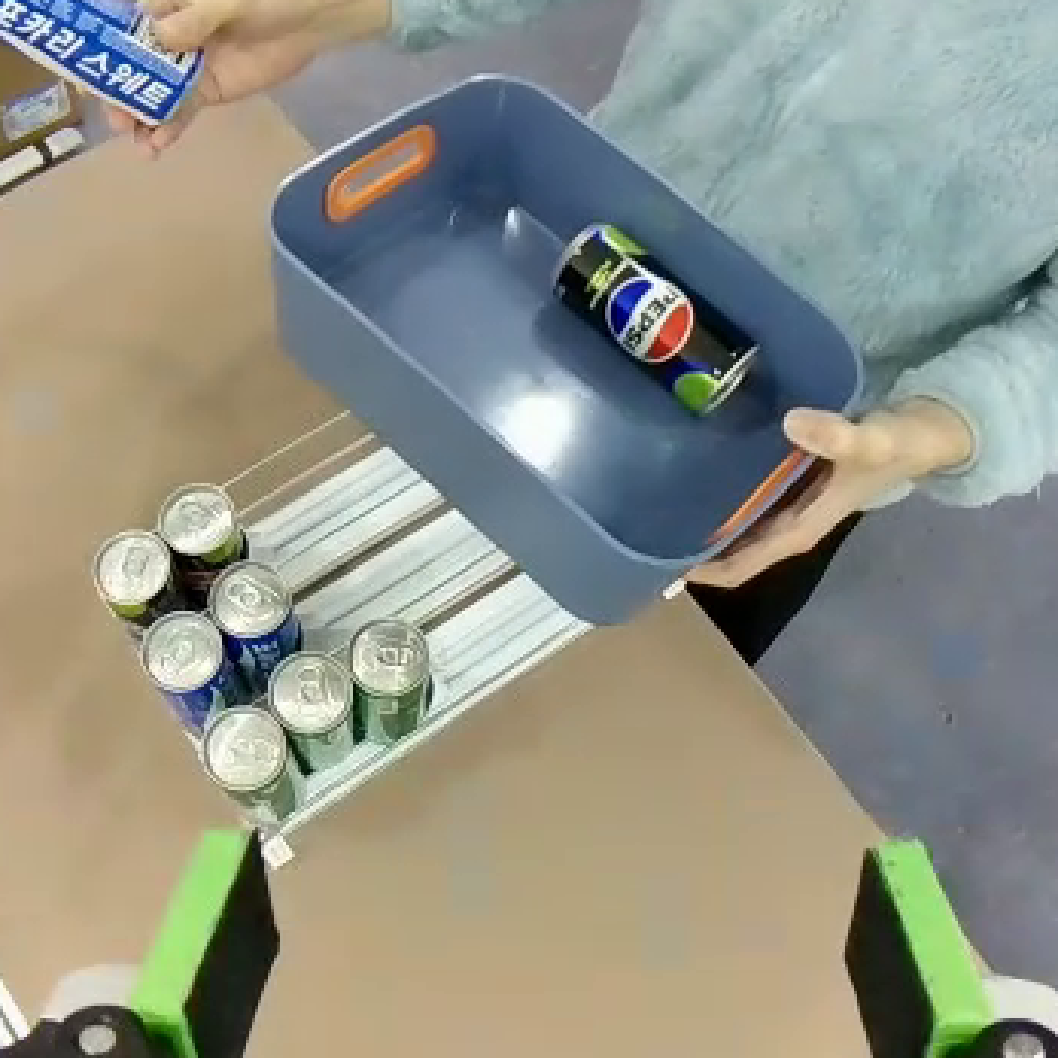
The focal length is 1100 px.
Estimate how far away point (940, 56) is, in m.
0.551
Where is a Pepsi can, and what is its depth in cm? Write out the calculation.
Position in the image: (615, 287)
Edges: (569, 245), (735, 388)
Apparent span = √((735 - 569)² + (388 - 245)²) = 219 px
Real span ≈ 12.5 cm
Depth = focal length · real span / apparent span = 1100 · 12.5 / 219 = 62.8 cm
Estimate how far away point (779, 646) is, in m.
1.830
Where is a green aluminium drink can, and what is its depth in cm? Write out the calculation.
Position in the image: (384, 655)
Edges: (354, 682), (430, 682)
Apparent span = 430 - 354 = 76 px
Real span ≈ 4.6 cm
Depth = focal length · real span / apparent span = 1100 · 4.6 / 76 = 66.6 cm
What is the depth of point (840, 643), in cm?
185.0
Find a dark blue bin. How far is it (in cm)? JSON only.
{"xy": [418, 235], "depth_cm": 64.7}
